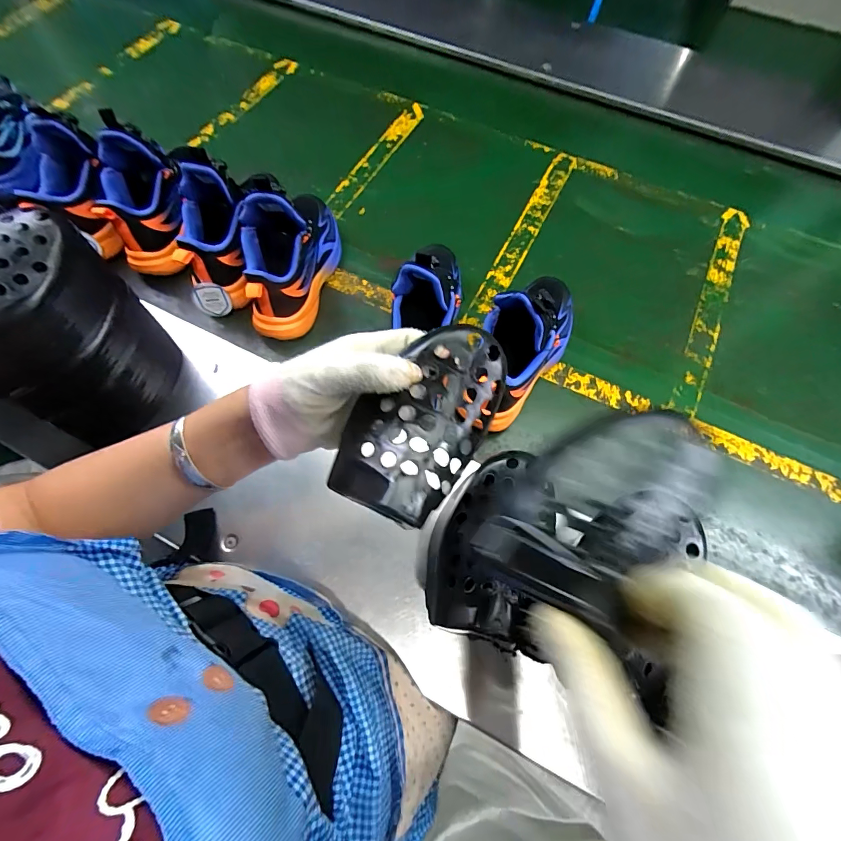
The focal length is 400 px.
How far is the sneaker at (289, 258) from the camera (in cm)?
54.0
